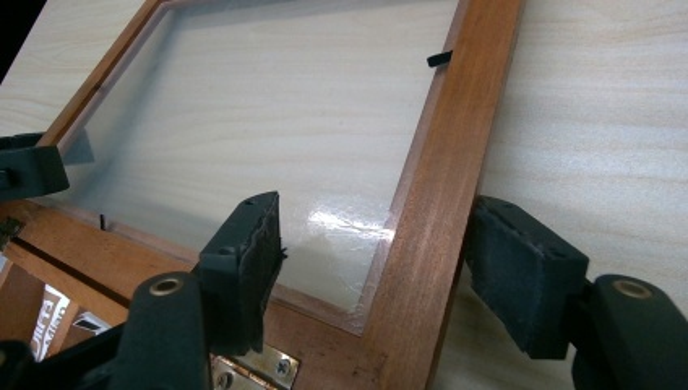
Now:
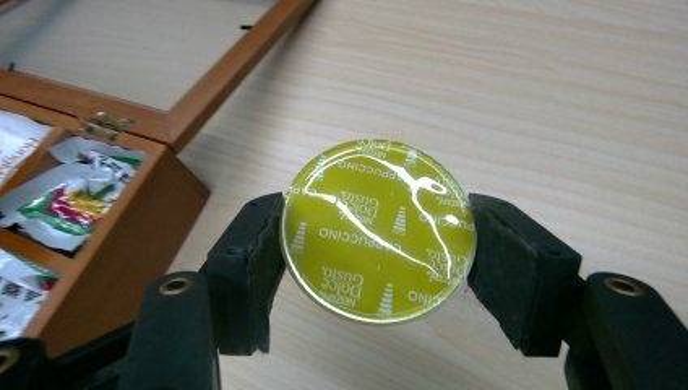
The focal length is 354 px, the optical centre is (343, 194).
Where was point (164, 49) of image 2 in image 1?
[285, 114]
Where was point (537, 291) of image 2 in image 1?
on the gripper
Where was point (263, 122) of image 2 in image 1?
hidden
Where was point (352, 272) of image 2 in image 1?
out of view
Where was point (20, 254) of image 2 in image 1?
out of view
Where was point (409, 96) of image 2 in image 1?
out of view
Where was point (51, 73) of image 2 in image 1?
[156, 179]
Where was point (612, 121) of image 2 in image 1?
out of view
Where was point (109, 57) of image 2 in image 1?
[216, 141]
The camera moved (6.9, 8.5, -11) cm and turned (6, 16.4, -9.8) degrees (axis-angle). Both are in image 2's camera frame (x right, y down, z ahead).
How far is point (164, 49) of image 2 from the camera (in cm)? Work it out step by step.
Same point in image 1: (285, 114)
Lens distortion: small
Without the rotation = (285, 114) rotated by (-6, -16.4, 9.8) degrees = (188, 129)
Parallax in y = 129 - 49 = 80 px
Pixels from centre = 129 - 194 = -65 px
Depth = (focal length · move down - pixels from centre · move ahead) / parallax = (354 · 8.5 - (-65) · (-11)) / 80 = (3009 - 715) / 80 = 2294 / 80 = 28.7 cm
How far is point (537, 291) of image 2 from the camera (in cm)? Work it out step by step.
Same point in image 1: it moves with the camera, so can't triangulate
Depth by eye ≈ 6.6 cm
